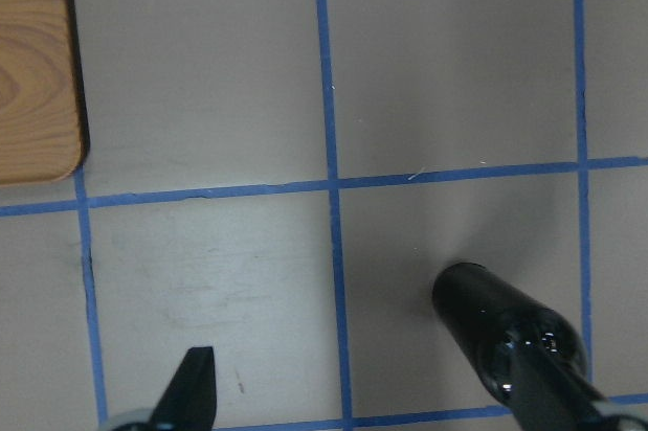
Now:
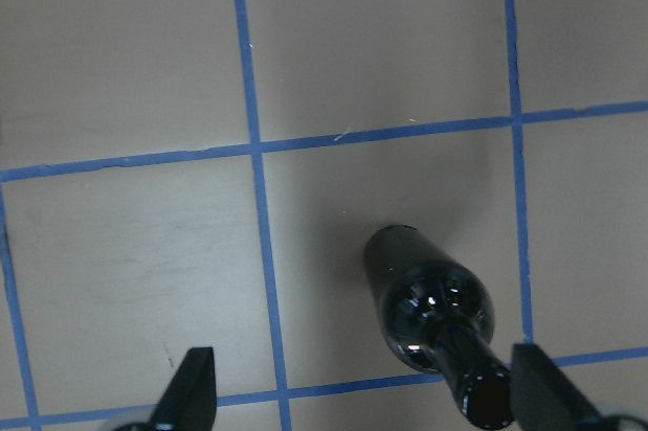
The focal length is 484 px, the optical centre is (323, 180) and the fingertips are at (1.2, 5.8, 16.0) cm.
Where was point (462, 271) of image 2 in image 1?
[553, 314]
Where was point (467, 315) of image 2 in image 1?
[566, 357]
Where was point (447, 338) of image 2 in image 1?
[549, 379]
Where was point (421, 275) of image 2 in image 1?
[515, 319]
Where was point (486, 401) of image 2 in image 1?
out of view
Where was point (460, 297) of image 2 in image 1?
[556, 341]
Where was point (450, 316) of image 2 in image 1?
[549, 359]
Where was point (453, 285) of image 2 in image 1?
[548, 328]
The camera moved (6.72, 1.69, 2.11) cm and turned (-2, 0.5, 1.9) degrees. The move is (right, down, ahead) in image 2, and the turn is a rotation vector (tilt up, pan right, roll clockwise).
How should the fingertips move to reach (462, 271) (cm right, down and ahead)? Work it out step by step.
In image 1: (553, 314)
Lens distortion: small
Corrected for the turn = (553, 314) rotated by (2, -0.5, -1.9) degrees = (550, 288)
Parallax in x = 550 - 462 = 88 px
Pixels from centre = 550 - 323 = 227 px
Depth = (focal length · move right - pixels from centre · move ahead) / parallax = (484 · 6.72 - 227 · 2.11) / 88 = (3252.48 - 478.97) / 88 = 2773.51 / 88 = 31.5 cm
Right of the camera = (x - centre x) · depth / focal length = (462 - 323) · 31.5 / 484 = 9.0 cm
Down from the camera = (y - centre y) · depth / focal length = (271 - 180) · 31.5 / 484 = 5.9 cm
From the fingertips = (right, down, depth) - fingertips = (9.0, 5.9, 31.5) - (1.2, 5.8, 16.0) = (7.8, 0.1, 15.5) cm
Would closing now pinch that exact spot? no
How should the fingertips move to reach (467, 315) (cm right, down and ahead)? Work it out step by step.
In image 1: (566, 357)
Lens distortion: small
Corrected for the turn = (566, 357) rotated by (2, -0.5, -1.9) degrees = (563, 329)
Parallax in x = 563 - 467 = 96 px
Pixels from centre = 563 - 323 = 240 px
Depth = (focal length · move right - pixels from centre · move ahead) / parallax = (484 · 6.72 - 240 · 2.11) / 96 = (3252.48 - 506.4) / 96 = 2746.08 / 96 = 28.6 cm
Right of the camera = (x - centre x) · depth / focal length = (467 - 323) · 28.6 / 484 = 8.5 cm
Down from the camera = (y - centre y) · depth / focal length = (315 - 180) · 28.6 / 484 = 8.0 cm
From the fingertips = (right, down, depth) - fingertips = (8.5, 8.0, 28.6) - (1.2, 5.8, 16.0) = (7.3, 2.2, 12.6) cm
Would closing now pinch that exact spot? no
